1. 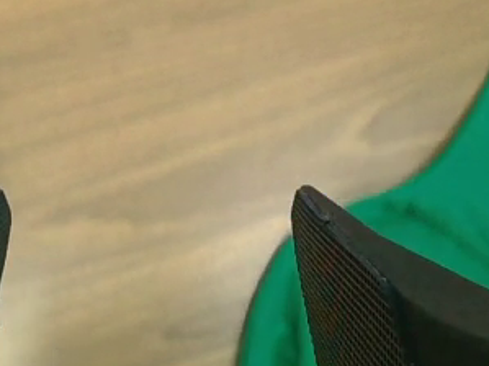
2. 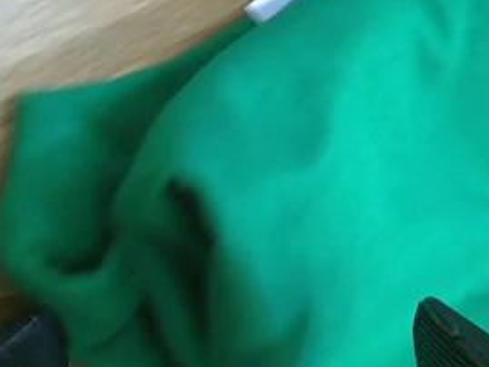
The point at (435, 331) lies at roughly 0.132m from the camera.
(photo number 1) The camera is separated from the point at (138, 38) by 0.362m.
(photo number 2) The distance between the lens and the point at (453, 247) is 0.223m.
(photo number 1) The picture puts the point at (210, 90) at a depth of 0.365m.
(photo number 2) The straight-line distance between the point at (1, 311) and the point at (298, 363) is 0.065m.
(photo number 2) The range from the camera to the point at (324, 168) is 0.163m.
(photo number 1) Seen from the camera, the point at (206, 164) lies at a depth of 0.354m.
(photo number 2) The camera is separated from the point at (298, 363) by 0.159m.
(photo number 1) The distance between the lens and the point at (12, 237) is 0.322m.
